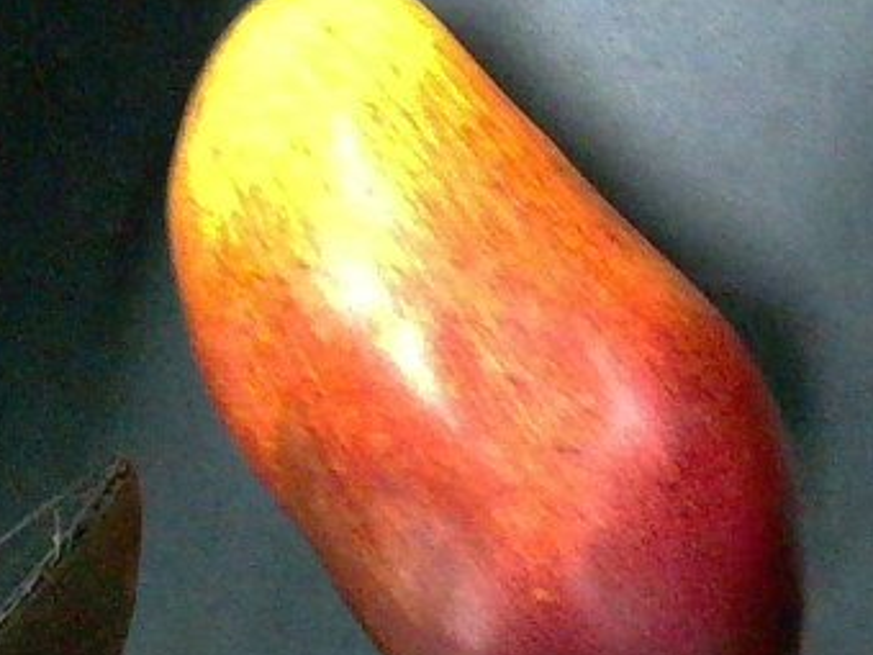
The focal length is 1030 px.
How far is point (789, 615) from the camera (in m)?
0.124
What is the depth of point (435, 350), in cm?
11.5
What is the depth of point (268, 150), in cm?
12.1
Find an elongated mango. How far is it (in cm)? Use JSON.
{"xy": [512, 427], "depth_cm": 11.3}
